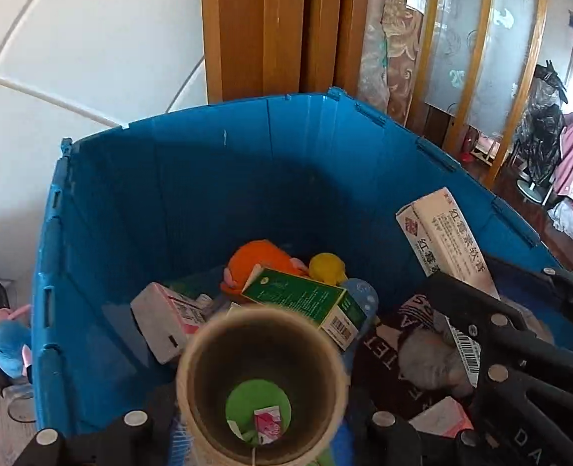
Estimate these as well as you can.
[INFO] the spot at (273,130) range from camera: 0.446m.
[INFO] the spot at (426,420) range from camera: 0.190m.
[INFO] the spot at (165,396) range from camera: 0.083m.
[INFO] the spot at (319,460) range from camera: 0.203m.
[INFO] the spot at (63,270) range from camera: 0.169m.
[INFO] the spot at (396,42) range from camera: 0.858m.
